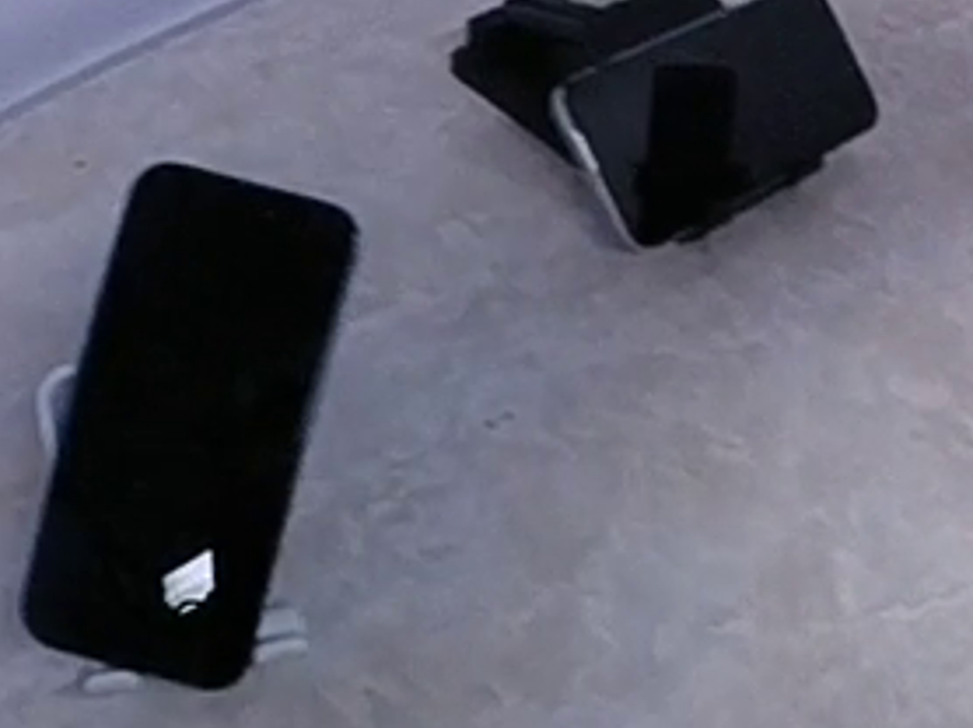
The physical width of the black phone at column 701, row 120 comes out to 7 centimetres.
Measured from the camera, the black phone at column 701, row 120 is 45 centimetres away.
